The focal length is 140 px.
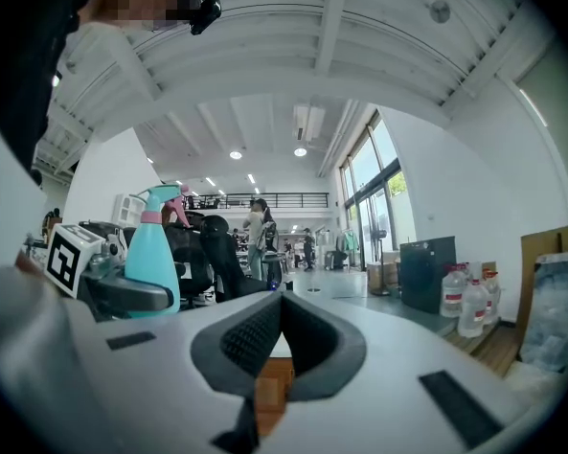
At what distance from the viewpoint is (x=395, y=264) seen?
7.610 feet

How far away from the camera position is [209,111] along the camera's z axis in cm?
403.4

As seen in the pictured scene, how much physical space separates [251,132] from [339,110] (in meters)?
3.555

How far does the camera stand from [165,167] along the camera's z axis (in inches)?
234.34

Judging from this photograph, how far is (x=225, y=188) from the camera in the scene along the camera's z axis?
709.8 centimetres

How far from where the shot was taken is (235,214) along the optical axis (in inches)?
247.37

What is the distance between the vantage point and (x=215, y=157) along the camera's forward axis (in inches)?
252.68

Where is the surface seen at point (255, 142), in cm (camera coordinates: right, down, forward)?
(-129.7, -382.0, 584.5)

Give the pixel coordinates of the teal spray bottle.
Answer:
(152, 257)

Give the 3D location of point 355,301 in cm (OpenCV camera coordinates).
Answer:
(111.6, 116.7, 200.1)

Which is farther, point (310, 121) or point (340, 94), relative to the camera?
point (310, 121)

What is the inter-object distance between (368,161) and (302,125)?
2502 millimetres

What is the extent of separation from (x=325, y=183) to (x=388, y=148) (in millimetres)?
4179

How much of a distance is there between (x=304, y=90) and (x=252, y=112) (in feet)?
14.613

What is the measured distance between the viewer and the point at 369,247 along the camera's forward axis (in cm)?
428.3

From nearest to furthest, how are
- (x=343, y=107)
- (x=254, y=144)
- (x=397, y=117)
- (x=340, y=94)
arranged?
1. (x=340, y=94)
2. (x=397, y=117)
3. (x=343, y=107)
4. (x=254, y=144)

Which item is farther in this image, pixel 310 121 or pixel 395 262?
pixel 310 121

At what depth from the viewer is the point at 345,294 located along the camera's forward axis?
7.893ft
